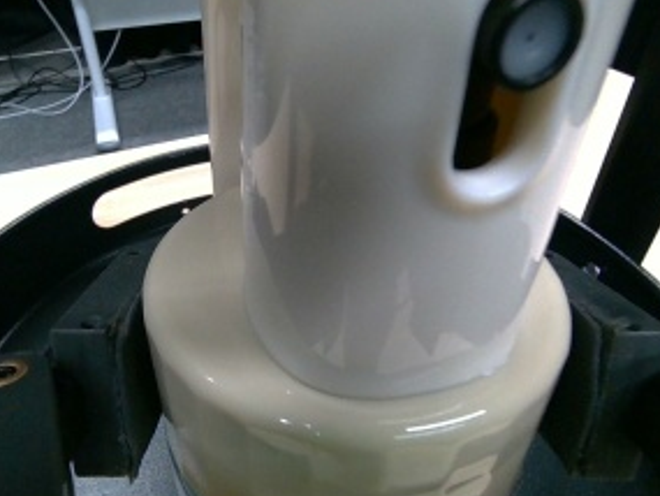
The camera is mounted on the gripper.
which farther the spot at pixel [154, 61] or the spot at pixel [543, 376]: The spot at pixel [154, 61].
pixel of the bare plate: Not in frame.
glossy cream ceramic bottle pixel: [357, 318]
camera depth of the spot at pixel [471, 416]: 6.2 cm.
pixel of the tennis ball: Not found.
